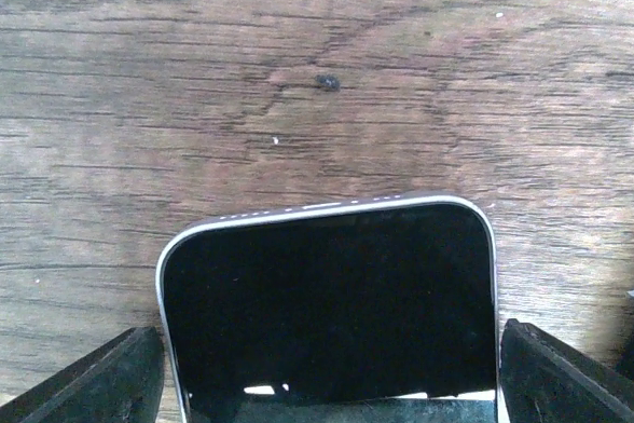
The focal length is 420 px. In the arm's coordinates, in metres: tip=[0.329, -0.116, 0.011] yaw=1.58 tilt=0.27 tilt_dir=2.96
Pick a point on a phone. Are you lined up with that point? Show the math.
Phone: pixel (326, 301)
Spot straight below the gripper: (330, 350)
Gap right in the image ≈ -0.001 m
Gap up in the image ≈ 0.014 m
Image right, in the arm's axes = (cos(yaw), sin(yaw)) = (cos(1.58), sin(1.58)) = (-0.009, 1.000)
Image up, in the arm's axes = (-sin(yaw), cos(yaw)) = (-1.000, -0.009)
Move = gap right * image right + gap up * image up = -0.001 * (-0.009, 1.000) + 0.014 * (-1.000, -0.009) = (-0.014, -0.001) m
Goal = tip + move = (0.329, -0.116) + (-0.014, -0.001) = (0.315, -0.117) m
Distance to move = sqrt((-0.014)^2 + (-0.001)^2) = 0.014 m
Lined up (within 0.02 m)? 0.014 < 0.02, so yes
